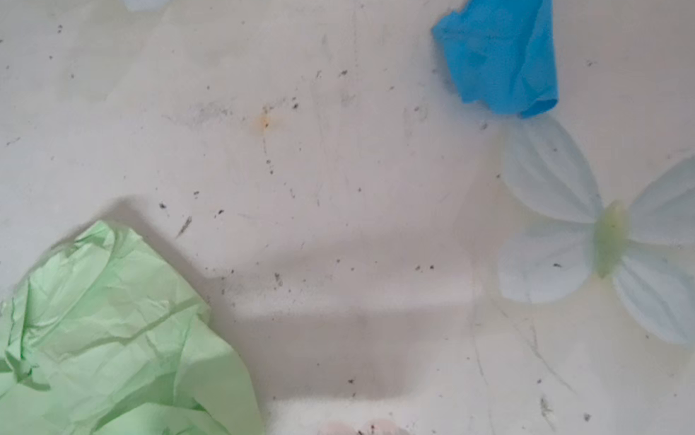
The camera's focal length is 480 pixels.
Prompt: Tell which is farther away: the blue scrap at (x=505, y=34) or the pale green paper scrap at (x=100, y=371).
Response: The farther one is the blue scrap.

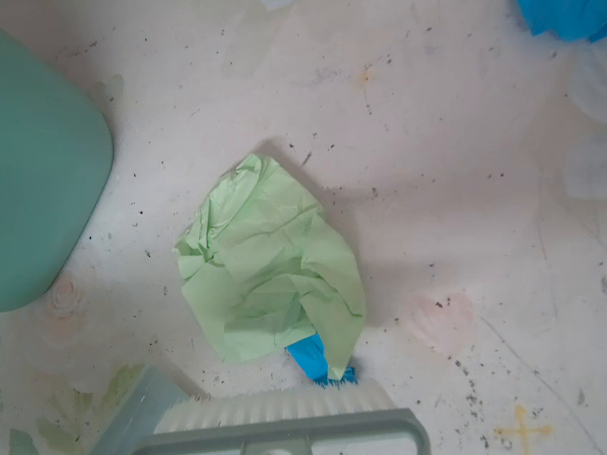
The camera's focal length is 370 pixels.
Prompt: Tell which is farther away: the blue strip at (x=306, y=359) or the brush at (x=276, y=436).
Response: The farther one is the blue strip.

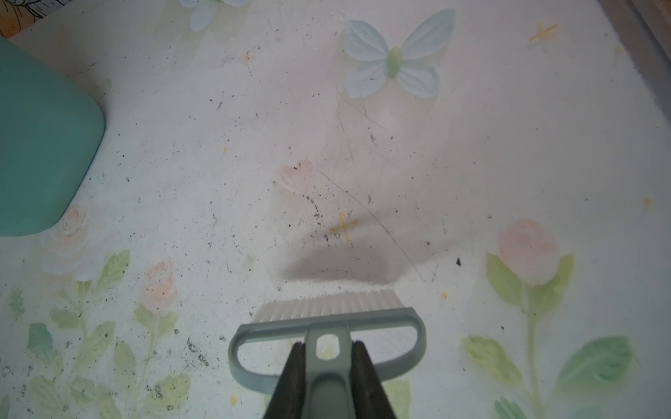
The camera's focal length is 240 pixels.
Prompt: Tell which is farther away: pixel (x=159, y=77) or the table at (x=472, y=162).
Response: The farther one is pixel (x=159, y=77).

